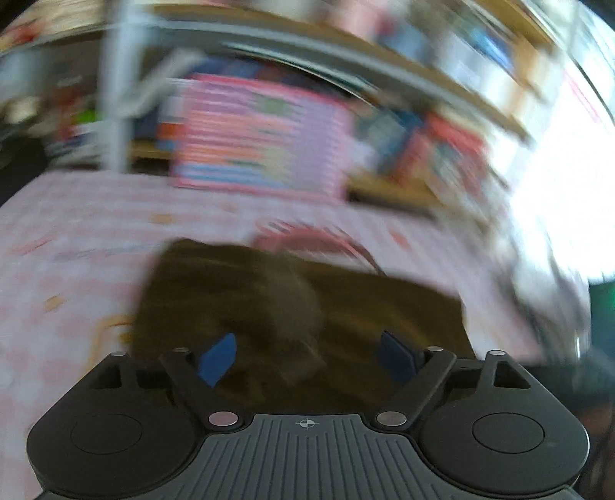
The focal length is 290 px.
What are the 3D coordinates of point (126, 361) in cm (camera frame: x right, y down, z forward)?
(-6.2, 3.2, 8.1)

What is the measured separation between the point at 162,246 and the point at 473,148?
0.756 meters

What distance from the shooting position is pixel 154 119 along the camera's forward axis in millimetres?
464

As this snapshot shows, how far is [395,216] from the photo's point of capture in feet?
1.981

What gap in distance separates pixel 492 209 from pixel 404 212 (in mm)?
276

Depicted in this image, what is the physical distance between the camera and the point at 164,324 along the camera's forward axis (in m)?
0.205

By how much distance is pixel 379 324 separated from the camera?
0.971ft

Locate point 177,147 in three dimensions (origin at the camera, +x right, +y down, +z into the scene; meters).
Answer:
(-0.245, -0.223, 0.467)

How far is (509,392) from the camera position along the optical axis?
6.1 cm

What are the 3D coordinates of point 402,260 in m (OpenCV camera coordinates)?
(0.155, -0.011, 0.457)

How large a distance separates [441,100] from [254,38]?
1.475 ft

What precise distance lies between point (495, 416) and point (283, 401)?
17.3 centimetres

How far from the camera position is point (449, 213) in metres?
0.660

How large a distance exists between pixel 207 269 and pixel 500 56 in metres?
0.697

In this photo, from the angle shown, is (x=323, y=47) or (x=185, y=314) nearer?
(x=185, y=314)

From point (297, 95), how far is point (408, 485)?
1.857 ft

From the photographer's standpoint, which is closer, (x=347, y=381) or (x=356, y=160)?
(x=347, y=381)

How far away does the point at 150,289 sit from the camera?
0.221m

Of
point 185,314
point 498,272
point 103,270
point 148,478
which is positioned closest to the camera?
point 148,478

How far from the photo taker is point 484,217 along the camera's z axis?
0.691 meters

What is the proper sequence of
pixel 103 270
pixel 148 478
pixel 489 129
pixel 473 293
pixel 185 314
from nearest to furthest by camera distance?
1. pixel 148 478
2. pixel 185 314
3. pixel 103 270
4. pixel 473 293
5. pixel 489 129

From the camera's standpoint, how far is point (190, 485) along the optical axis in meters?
0.038
